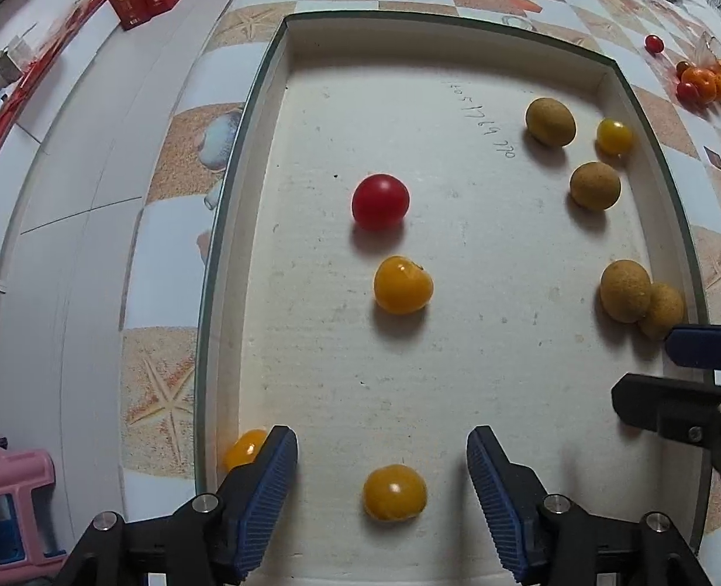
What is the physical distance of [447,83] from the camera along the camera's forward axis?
0.182 metres

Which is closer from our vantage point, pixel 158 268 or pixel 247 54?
pixel 158 268

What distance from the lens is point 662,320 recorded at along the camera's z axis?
0.121m

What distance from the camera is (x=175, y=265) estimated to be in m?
0.154

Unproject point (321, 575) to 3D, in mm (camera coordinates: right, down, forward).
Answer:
(-18, 115, 115)

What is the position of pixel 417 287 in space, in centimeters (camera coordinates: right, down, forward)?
(2.0, -0.2, 12.9)

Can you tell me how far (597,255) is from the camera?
0.490ft

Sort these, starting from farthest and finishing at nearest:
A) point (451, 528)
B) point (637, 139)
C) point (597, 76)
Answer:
point (597, 76) → point (637, 139) → point (451, 528)

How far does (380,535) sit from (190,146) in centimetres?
21.3

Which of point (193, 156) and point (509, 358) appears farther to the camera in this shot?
point (193, 156)

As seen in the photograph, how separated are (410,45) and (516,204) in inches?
4.83

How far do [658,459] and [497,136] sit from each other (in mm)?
188

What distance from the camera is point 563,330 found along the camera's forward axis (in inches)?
5.48

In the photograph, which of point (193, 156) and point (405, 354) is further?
point (193, 156)

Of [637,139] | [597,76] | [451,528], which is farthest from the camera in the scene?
[597,76]

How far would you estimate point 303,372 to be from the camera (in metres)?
0.139

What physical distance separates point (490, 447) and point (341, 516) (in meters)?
0.068

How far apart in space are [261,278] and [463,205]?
95 mm

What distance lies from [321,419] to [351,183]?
104mm

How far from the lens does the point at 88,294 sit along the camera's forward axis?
77.8 cm

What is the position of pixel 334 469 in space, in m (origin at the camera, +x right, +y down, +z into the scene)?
(-0.011, 0.068, 0.128)

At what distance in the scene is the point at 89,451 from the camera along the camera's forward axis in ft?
2.172

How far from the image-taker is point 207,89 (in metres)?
0.189
